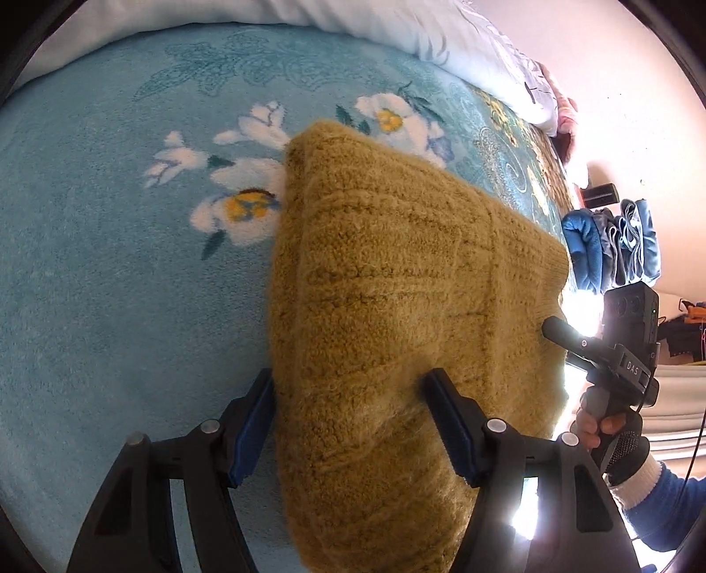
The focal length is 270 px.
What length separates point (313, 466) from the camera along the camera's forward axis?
0.08 meters

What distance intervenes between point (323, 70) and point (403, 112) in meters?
0.08

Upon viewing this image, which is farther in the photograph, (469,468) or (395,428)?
(395,428)

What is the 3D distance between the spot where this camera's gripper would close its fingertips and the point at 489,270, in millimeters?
91

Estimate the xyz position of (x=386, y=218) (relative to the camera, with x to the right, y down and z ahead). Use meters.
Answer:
(0.012, -0.030, 0.091)

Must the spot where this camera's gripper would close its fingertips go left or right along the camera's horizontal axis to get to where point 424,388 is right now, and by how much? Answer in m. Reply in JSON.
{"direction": "right", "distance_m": 0.030}

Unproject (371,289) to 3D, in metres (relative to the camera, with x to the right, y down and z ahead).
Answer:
(0.006, -0.005, 0.088)

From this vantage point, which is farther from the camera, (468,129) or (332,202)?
(468,129)

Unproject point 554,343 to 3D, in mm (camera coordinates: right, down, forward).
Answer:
(173, 33, 186)

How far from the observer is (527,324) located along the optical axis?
16.7 centimetres

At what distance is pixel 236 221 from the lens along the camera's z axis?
0.11 meters

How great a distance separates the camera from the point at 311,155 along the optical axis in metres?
0.09

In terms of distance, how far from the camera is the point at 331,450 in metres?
0.08

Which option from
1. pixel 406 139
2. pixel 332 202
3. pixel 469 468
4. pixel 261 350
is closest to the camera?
pixel 469 468

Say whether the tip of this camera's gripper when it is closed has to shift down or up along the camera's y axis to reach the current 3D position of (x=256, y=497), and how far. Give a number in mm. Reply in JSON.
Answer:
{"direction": "down", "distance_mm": 57}

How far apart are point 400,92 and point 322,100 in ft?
0.30

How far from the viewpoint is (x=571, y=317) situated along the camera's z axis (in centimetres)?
39.3

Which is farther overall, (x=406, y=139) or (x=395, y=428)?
(x=406, y=139)

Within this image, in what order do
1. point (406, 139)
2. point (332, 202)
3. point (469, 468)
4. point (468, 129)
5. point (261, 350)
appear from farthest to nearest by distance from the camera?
point (468, 129) > point (406, 139) > point (261, 350) > point (332, 202) > point (469, 468)

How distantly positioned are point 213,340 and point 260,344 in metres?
0.02

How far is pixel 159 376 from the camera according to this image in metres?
0.09

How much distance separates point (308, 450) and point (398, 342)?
50 millimetres

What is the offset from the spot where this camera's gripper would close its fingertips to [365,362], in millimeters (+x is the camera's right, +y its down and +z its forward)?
(4, -16, -42)

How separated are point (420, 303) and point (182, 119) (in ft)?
0.50

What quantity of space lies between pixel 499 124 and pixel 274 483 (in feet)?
1.60

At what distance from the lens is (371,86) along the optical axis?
0.17m

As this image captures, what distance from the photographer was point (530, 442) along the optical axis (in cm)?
6.4
